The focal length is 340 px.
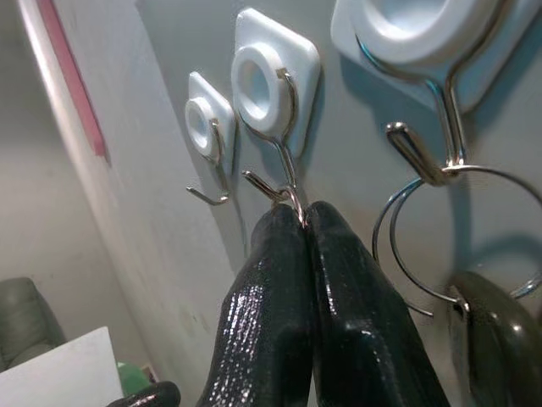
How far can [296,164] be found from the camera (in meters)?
0.123

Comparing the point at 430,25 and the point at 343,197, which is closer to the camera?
the point at 430,25

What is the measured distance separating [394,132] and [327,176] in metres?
0.041

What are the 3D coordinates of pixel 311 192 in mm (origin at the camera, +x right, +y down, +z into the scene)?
(14, -3, 122)

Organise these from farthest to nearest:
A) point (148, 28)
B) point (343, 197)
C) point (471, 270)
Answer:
point (148, 28) → point (343, 197) → point (471, 270)

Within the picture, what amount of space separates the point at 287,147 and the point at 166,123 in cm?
15.0

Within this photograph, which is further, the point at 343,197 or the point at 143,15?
the point at 143,15

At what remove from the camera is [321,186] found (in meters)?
0.117

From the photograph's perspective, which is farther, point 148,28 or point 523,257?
point 148,28

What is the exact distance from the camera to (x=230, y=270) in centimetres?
23.3

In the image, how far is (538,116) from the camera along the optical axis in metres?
0.060

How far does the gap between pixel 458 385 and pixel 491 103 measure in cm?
7.6

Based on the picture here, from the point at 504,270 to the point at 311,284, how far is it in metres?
0.044

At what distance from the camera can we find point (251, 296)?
6.1cm

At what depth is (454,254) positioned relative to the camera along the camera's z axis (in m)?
0.084

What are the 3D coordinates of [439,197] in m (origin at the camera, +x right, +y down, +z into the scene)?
(0.040, 0.000, 0.081)

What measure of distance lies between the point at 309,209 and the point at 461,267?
0.042 meters

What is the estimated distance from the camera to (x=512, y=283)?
7.5cm

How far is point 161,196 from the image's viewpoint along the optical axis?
0.334 m

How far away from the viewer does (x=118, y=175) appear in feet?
1.766

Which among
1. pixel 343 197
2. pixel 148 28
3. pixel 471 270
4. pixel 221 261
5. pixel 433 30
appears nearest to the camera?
pixel 433 30

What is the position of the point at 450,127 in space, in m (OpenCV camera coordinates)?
(0.036, -0.014, 0.069)

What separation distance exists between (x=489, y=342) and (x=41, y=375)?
1.024 metres
